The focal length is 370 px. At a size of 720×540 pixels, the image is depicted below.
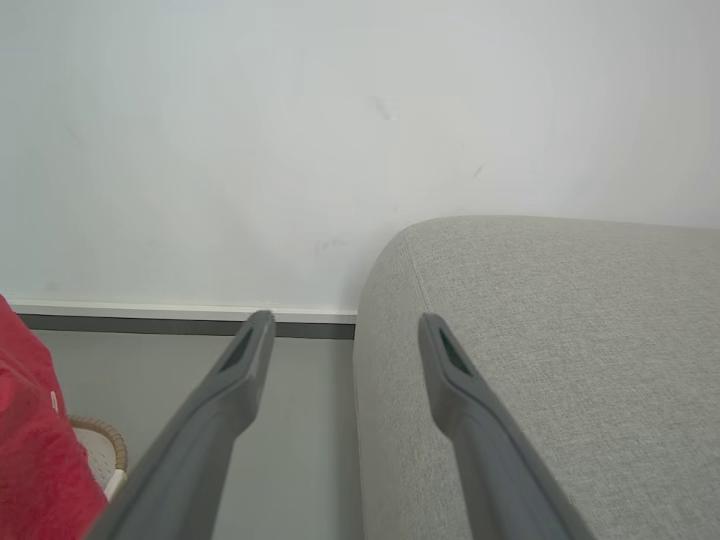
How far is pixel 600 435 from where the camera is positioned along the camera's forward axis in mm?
198

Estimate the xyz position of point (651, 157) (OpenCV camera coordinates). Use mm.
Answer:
(451, -174, 576)

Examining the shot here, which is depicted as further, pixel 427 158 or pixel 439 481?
pixel 427 158

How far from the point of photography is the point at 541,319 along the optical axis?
0.902 feet

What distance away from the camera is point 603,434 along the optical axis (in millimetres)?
198

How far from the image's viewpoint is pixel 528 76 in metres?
0.508

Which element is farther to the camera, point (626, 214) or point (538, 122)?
point (626, 214)

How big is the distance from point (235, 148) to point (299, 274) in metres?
0.230

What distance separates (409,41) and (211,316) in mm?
546

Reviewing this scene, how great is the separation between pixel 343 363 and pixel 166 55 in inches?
21.35

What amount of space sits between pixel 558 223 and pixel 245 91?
0.426 metres

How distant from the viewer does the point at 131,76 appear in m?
0.476

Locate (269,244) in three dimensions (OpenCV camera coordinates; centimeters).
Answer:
(-15.4, -4.3, 62.1)

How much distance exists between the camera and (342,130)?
53.1 cm

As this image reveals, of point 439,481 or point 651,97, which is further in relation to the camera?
point 651,97

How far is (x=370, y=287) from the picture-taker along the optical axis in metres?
0.461

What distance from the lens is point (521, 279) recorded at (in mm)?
319

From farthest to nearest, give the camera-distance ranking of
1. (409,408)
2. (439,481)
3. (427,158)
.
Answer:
(427,158) → (409,408) → (439,481)

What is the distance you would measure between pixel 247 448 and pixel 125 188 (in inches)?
17.21

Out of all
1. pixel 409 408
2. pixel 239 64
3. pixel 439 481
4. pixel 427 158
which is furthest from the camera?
pixel 427 158

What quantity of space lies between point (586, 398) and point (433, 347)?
184 millimetres

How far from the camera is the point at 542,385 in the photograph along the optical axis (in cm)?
22.9

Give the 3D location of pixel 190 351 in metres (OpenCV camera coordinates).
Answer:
(-0.324, 0.155, 0.679)
